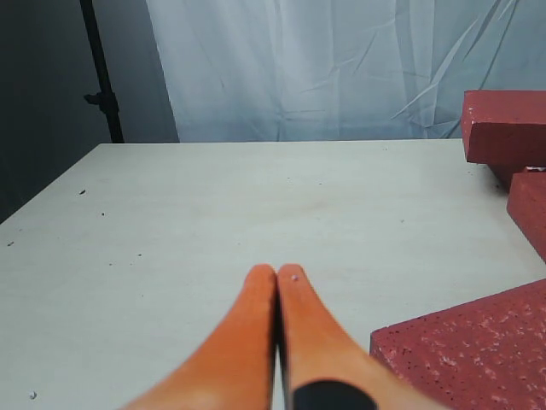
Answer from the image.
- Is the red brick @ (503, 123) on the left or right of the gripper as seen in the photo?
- Right, as far as I can tell.
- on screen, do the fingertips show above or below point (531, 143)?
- In the shot, the fingertips are below point (531, 143).
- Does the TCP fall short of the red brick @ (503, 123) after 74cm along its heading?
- no
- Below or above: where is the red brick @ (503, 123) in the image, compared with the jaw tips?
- The red brick @ (503, 123) appears above the jaw tips in the image.
